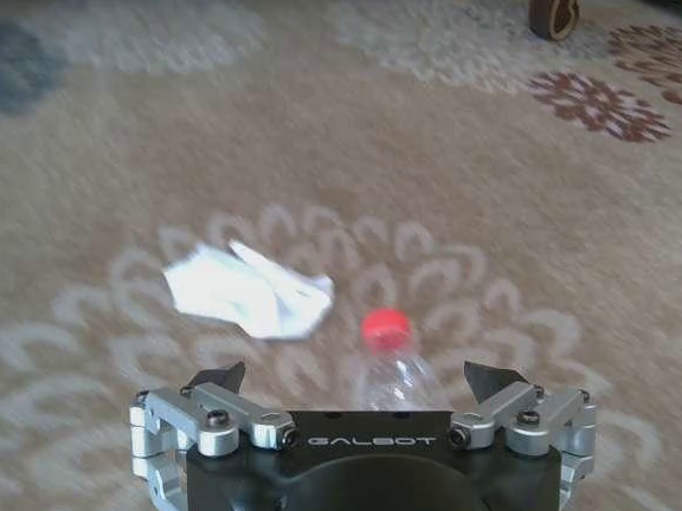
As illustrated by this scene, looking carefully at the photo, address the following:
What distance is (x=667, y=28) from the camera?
1088 millimetres

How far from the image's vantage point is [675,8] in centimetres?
121.7

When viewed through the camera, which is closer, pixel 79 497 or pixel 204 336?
pixel 79 497

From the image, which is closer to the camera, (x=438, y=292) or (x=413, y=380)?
(x=413, y=380)

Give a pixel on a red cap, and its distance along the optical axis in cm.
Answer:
(386,328), 30.8 cm

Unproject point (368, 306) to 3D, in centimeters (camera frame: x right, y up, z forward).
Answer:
(2.2, -4.1, 36.3)

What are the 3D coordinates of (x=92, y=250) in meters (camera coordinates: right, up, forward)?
(-0.195, 0.004, 0.360)

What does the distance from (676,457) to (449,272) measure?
0.675 ft

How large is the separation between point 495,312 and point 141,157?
363 millimetres

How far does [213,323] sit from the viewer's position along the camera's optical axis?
1.078 feet

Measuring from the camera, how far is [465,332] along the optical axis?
36.5cm

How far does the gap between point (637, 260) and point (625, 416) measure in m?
0.193

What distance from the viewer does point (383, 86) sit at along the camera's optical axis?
64.9 centimetres

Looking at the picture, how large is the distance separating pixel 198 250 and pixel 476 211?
279 mm

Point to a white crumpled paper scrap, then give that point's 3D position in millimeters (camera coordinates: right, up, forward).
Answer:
[248,291], at (-67, -26, 333)

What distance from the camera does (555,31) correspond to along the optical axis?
2.949 feet

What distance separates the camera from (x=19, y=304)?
31.4cm

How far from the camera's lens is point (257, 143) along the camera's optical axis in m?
0.504

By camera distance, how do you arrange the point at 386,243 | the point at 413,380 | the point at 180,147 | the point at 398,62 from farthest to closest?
the point at 398,62 → the point at 180,147 → the point at 386,243 → the point at 413,380
